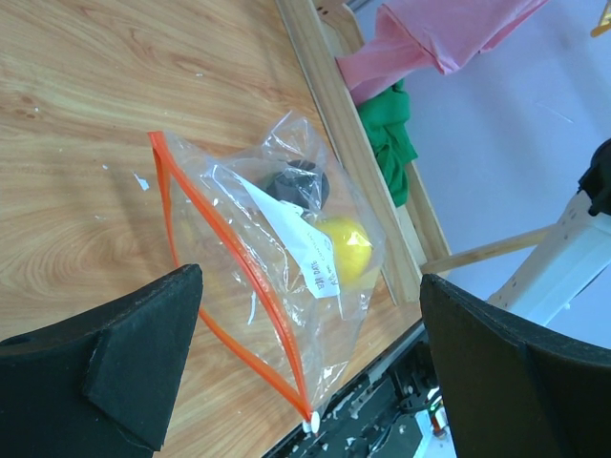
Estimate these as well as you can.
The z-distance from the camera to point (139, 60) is 32.2 cm.
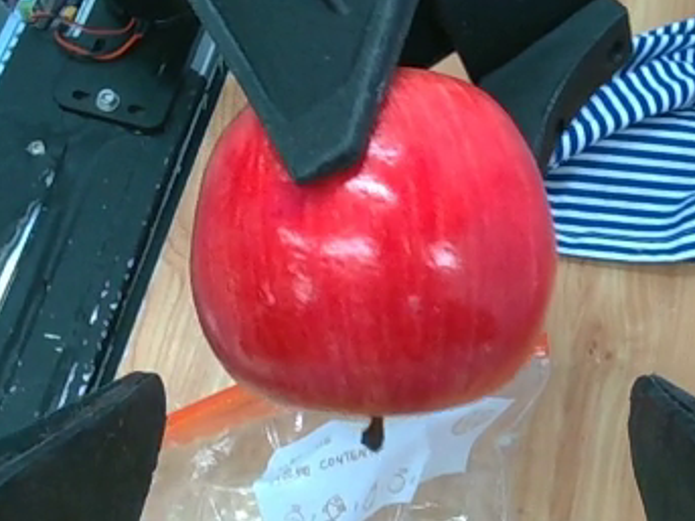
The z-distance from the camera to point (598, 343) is 47.7 cm.
